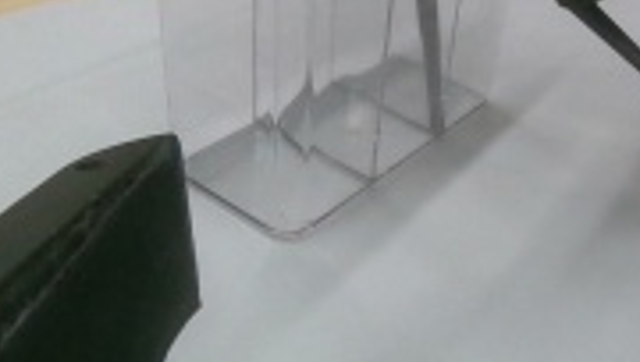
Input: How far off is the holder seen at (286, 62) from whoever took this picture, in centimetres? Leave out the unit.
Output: 22.3
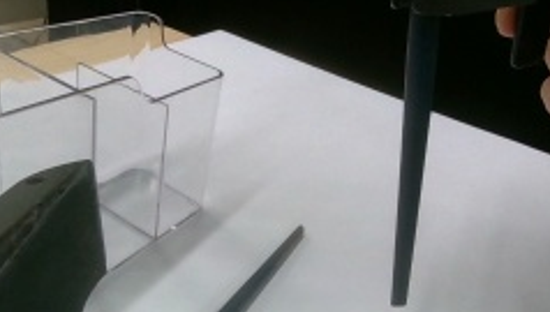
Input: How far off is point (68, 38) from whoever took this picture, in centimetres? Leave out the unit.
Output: 23.2
